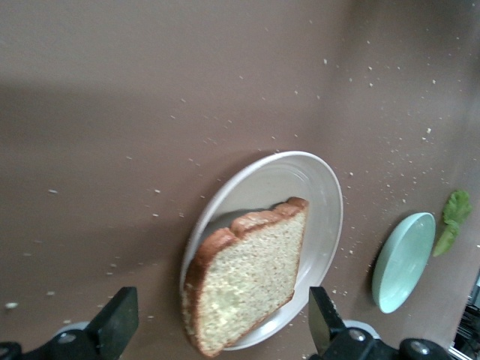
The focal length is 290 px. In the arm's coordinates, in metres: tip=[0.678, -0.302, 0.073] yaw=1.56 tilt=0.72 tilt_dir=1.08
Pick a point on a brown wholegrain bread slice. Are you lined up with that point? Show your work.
Brown wholegrain bread slice: at (241, 277)
Going straight down, the gripper lands at: (163, 232)
Gap right in the picture ≈ 0.043 m
Gap up in the picture ≈ -0.041 m
Picture right, in the arm's axes = (cos(yaw), sin(yaw)) = (cos(1.56), sin(1.56)) = (0.011, 1.000)
Picture up, in the arm's axes = (-sin(yaw), cos(yaw)) = (-1.000, 0.011)
Move = gap right × picture right + gap up × picture up = 0.043 × (0.011, 1.000) + (-0.041) × (-1.000, 0.011) = (0.041, 0.043) m
Target = tip + move = (0.678, -0.302) + (0.041, 0.043) = (0.719, -0.259) m
Distance to move = √(0.041² + 0.043²) = 0.059 m
Lined up (within 0.02 m)? 0.059 ≥ 0.02, so no
